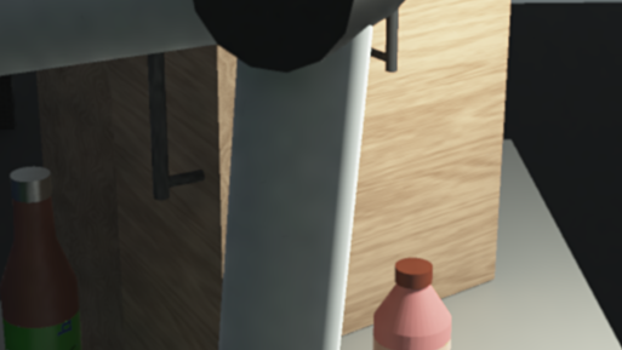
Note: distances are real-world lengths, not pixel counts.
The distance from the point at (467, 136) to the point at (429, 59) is 0.1 meters.
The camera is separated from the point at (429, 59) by 1.2 meters.
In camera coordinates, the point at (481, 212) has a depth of 1.3 meters.
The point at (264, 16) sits 0.5 meters from the camera.
